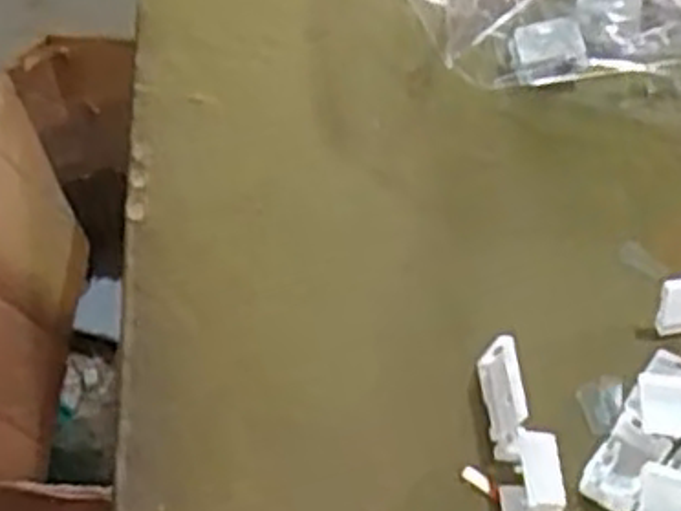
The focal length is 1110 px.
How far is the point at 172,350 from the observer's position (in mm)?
338

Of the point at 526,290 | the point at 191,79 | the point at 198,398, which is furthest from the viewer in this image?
the point at 191,79

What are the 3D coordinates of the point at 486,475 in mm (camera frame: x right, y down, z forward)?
(43, 66, 328)

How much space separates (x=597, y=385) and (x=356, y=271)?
86 millimetres

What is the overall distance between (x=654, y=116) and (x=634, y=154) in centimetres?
1.9

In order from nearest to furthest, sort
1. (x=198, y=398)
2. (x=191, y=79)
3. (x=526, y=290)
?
(x=198, y=398)
(x=526, y=290)
(x=191, y=79)

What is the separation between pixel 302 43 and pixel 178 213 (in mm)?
99

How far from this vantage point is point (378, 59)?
422 millimetres

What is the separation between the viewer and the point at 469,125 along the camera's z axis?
40.7 centimetres

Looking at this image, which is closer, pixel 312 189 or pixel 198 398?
pixel 198 398

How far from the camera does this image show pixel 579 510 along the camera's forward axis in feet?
1.059

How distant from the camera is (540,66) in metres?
0.413

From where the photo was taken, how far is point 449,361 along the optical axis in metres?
0.347

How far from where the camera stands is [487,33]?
429 mm

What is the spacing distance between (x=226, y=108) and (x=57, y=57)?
1.799ft

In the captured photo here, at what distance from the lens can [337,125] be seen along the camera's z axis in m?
0.403

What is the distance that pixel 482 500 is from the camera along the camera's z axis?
32.4 centimetres

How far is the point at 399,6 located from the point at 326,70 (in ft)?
0.149

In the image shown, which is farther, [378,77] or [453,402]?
[378,77]

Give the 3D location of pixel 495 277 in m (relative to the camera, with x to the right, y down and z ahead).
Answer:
(0.052, 0.007, 0.369)

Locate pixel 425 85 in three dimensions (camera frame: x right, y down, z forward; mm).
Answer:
(32, -64, 416)

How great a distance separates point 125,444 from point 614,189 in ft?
0.634

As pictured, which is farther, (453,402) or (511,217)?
(511,217)
